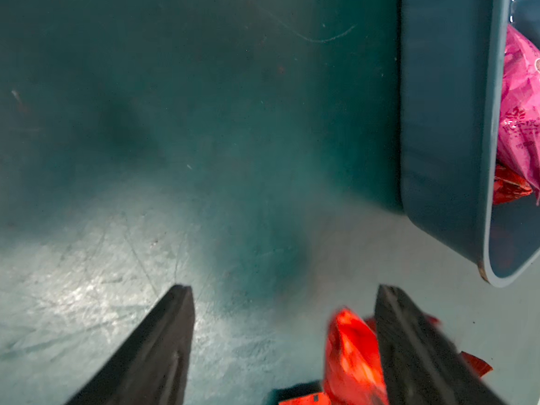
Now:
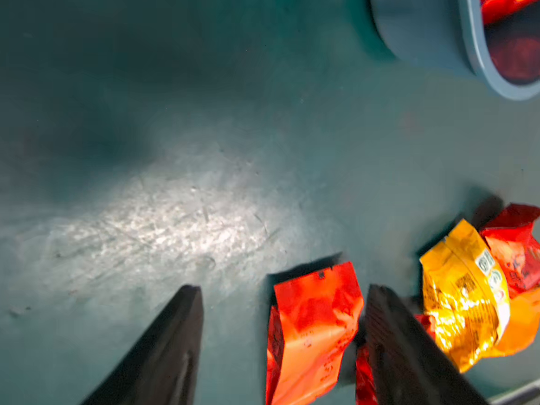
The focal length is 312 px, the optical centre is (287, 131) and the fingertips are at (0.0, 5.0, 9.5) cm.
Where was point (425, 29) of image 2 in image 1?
[448, 215]
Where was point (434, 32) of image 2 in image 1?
[455, 222]
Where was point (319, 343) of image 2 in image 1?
out of view
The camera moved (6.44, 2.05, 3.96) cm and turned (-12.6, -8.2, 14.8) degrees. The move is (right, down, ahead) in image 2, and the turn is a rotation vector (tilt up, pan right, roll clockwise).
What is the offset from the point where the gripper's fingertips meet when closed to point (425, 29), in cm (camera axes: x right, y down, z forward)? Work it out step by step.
In image 1: (448, 215)
Lens distortion: small
Without the rotation = (448, 215) rotated by (12.6, 8.2, -14.8) degrees = (514, 97)
Shift in x = 514 - 425 = 89 px
Pixels from centre = 514 - 287 = 227 px
Depth = (focal length * move right - pixels from centre * move ahead) / shift = (312 * 6.44 - 227 * 3.96) / 89 = (2009.28 - 898.92) / 89 = 1110.36 / 89 = 12.5 cm
Right of the camera ~ 5.5 cm
Down from the camera ~ -3.8 cm
Offset = (right, down, depth) - fingertips = (5.5, -3.8, 12.5) - (0.0, 5.0, 9.5) = (5.5, -8.8, 3.0) cm
Would the fingertips close on that exact spot? no
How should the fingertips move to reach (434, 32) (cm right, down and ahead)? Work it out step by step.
In image 1: (455, 222)
Lens distortion: small
Without the rotation = (455, 222) rotated by (12.6, 8.2, -14.8) degrees = (523, 102)
Shift in x = 523 - 434 = 89 px
Pixels from centre = 523 - 287 = 236 px
Depth = (focal length * move right - pixels from centre * move ahead) / shift = (312 * 6.44 - 236 * 3.96) / 89 = (2009.28 - 934.56) / 89 = 1074.72 / 89 = 12.1 cm
Right of the camera ~ 5.7 cm
Down from the camera ~ -3.6 cm
Offset = (right, down, depth) - fingertips = (5.7, -3.6, 12.1) - (0.0, 5.0, 9.5) = (5.7, -8.6, 2.6) cm
Would the fingertips close on that exact spot? no
